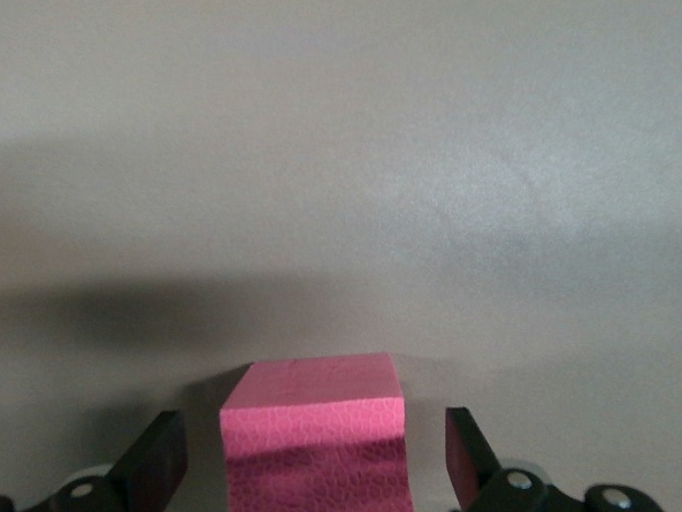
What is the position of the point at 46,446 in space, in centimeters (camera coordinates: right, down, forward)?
(-13.0, 8.5, 19.8)

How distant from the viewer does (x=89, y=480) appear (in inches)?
4.19

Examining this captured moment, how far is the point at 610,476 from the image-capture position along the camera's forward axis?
0.20 meters

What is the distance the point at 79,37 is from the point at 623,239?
0.850ft

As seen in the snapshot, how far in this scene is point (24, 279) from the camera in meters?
0.20

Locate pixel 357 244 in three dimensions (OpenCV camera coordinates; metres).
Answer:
(0.007, -0.005, 0.197)

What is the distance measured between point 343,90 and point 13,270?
6.57 inches

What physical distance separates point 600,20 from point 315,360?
19.8 cm

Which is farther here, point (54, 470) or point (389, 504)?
point (54, 470)

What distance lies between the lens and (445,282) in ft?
0.65

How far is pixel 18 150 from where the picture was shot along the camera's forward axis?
197 mm

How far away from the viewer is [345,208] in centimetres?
19.7

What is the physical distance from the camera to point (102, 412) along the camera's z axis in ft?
0.65

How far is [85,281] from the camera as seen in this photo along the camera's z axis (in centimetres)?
19.7

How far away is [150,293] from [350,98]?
12.4 centimetres

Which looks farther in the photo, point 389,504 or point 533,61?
point 533,61

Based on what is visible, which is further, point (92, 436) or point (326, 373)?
point (92, 436)
